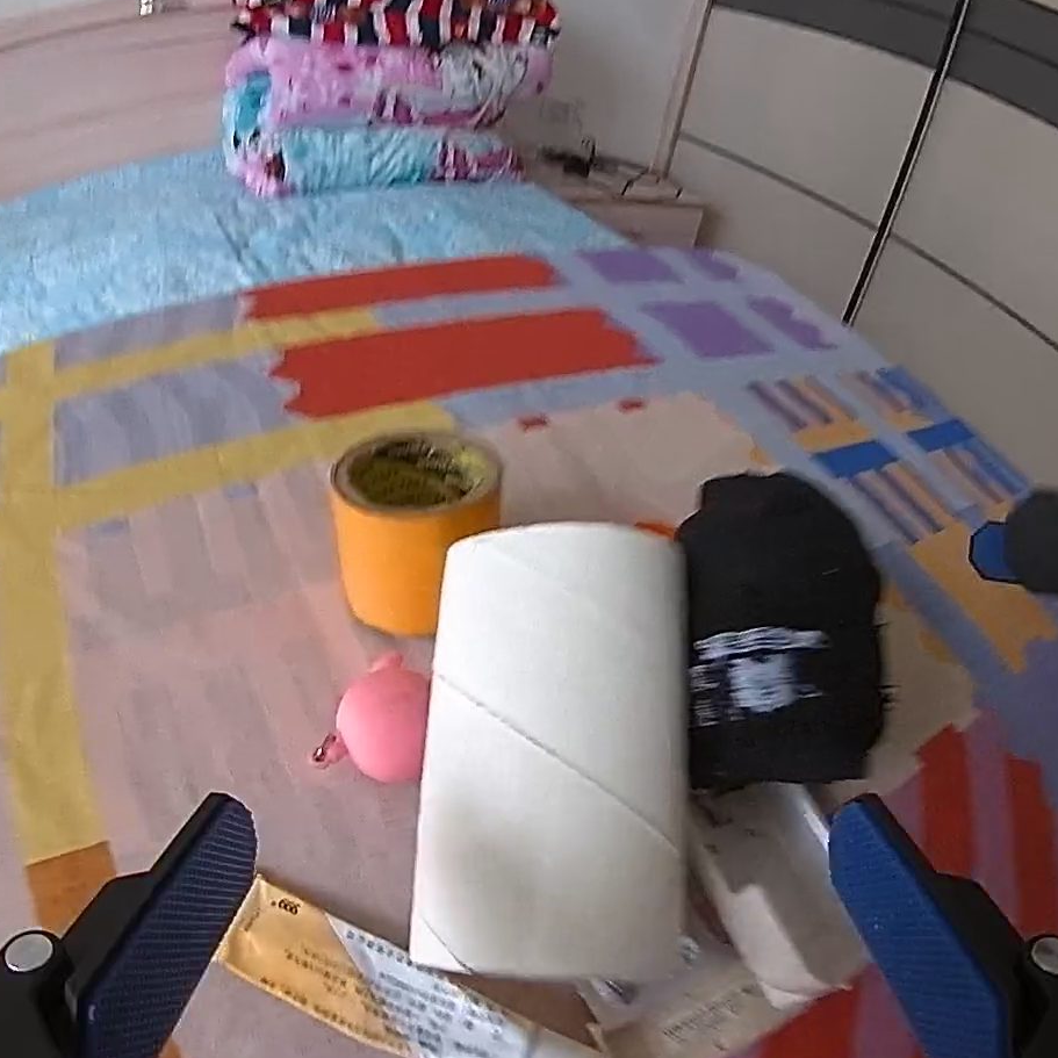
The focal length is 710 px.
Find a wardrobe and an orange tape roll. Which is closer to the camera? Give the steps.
Wardrobe: pixel (991, 102), depth ≈ 109.8 cm
Orange tape roll: pixel (416, 532), depth ≈ 17.5 cm
Compare the depths: 17.5 < 109.8
Answer: orange tape roll
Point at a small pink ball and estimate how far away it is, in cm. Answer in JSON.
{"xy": [387, 729], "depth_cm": 16.2}
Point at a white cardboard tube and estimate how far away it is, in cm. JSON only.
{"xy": [549, 753], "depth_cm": 14.0}
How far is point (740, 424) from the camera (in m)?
0.315
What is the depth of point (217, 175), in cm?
125.2
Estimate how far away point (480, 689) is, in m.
0.148
